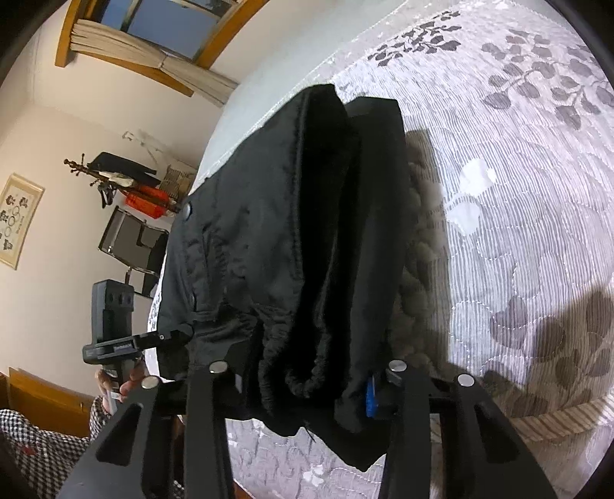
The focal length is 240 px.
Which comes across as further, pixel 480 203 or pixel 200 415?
pixel 480 203

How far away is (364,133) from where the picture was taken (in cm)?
12.2

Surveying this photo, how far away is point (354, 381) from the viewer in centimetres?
8.7

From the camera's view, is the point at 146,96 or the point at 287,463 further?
the point at 146,96

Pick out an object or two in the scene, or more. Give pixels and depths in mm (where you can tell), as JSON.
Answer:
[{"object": "chair", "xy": [130, 238], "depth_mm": 1510}, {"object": "pants", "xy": [276, 238]}, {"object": "window", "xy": [168, 27]}, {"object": "coat rack", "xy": [94, 173]}]

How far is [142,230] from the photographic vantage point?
5.545ft

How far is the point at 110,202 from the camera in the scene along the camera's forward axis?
1.68m

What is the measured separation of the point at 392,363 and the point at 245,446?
227 millimetres

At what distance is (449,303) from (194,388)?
0.12 meters

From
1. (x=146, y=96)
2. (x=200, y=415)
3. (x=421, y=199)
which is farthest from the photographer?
(x=146, y=96)

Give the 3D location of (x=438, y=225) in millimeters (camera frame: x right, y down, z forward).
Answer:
(78, -22, 123)

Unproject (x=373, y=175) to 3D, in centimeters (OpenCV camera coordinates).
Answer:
(3.5, -4.5, 11.3)

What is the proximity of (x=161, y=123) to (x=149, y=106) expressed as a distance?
279 mm

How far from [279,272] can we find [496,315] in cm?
11.3

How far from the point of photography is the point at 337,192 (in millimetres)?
109

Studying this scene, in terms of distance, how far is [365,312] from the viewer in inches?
3.75

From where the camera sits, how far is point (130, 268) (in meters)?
1.43

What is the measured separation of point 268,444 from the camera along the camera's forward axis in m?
0.18
